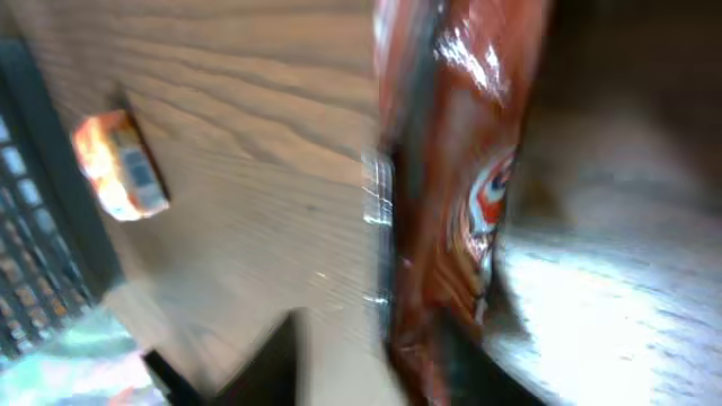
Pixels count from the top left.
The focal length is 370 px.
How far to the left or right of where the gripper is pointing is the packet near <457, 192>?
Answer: 2.4 cm right
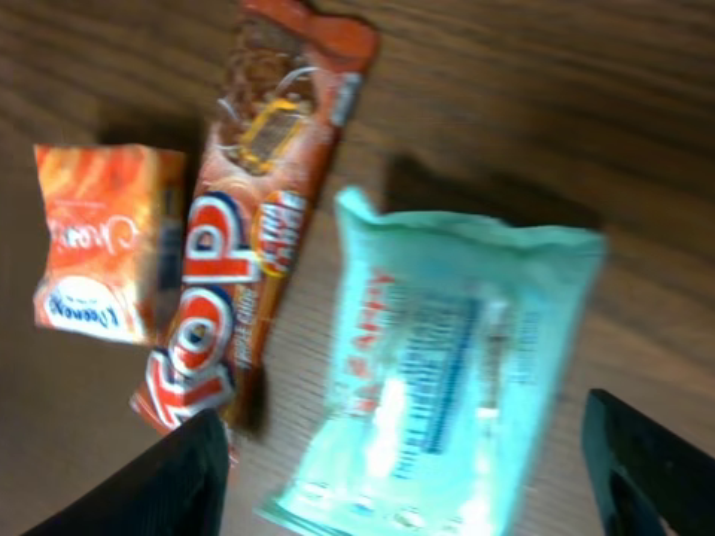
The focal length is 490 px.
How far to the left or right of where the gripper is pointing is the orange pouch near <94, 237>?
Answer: 10.7 cm left
